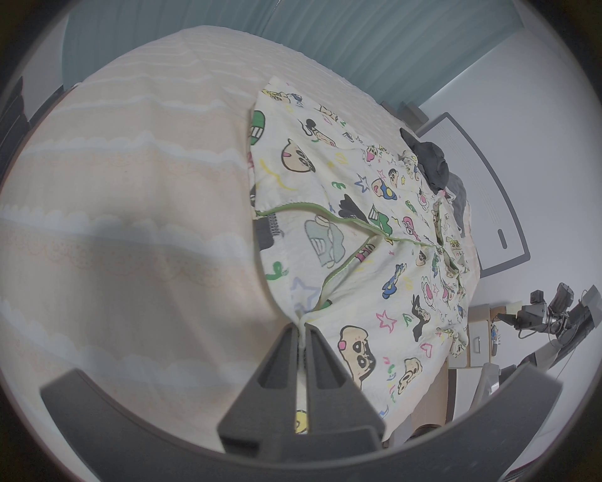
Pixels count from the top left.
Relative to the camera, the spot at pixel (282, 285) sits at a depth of 101 millimetres.
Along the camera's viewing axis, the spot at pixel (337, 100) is 380 millimetres out.
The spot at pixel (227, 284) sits 92 millimetres from the camera.
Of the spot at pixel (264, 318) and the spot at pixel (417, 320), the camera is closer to the spot at pixel (264, 318).
